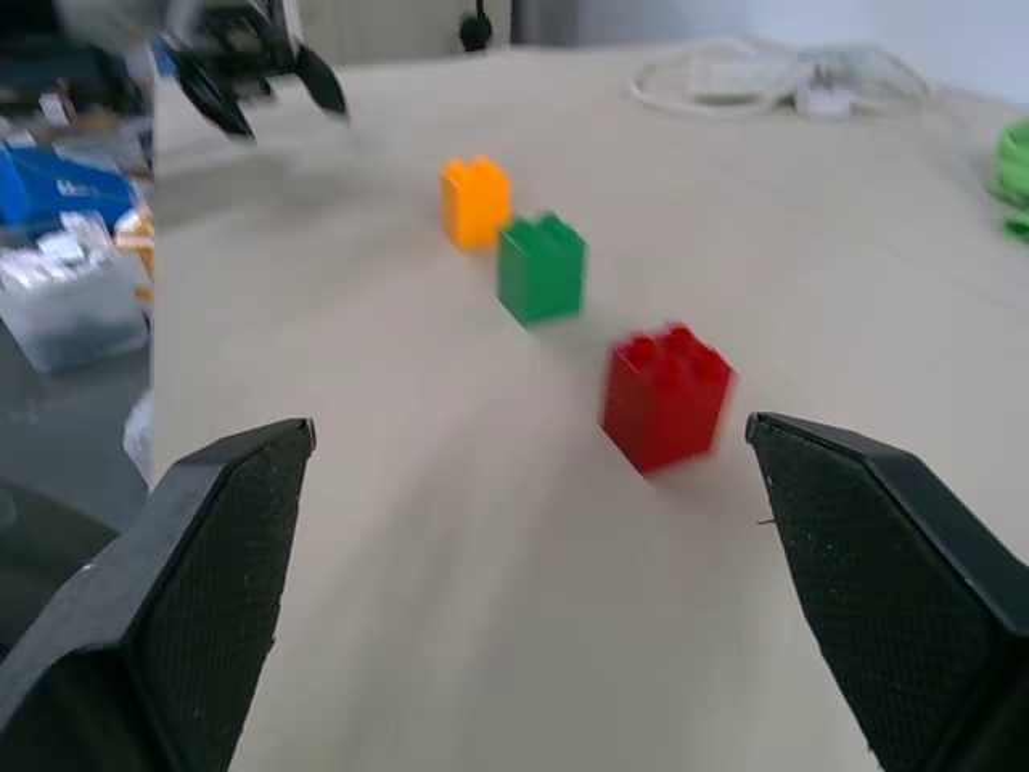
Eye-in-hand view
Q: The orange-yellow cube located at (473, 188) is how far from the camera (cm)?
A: 36.0cm.
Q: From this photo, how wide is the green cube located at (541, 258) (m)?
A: 0.041m.
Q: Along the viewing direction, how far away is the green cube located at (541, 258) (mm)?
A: 287mm.
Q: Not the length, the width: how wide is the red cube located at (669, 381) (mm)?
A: 40mm.
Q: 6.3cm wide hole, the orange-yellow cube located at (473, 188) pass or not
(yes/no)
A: Yes.
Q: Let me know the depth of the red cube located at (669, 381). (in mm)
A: 210mm.
